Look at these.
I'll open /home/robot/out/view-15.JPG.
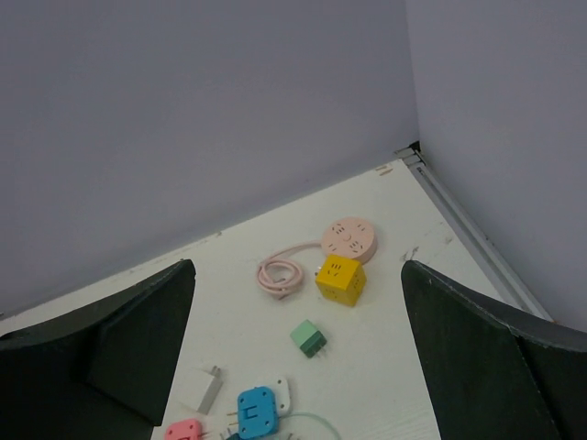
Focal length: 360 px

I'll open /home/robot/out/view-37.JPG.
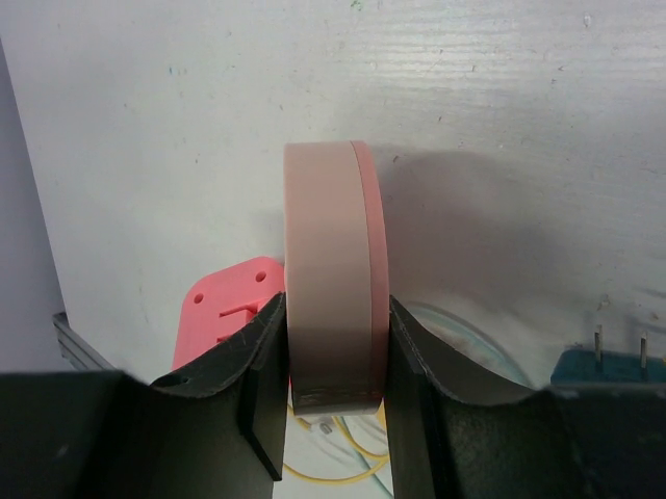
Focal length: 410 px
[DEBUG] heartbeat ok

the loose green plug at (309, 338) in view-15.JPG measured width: 5.0 cm.
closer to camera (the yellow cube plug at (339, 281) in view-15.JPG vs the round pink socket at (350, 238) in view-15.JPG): The yellow cube plug.
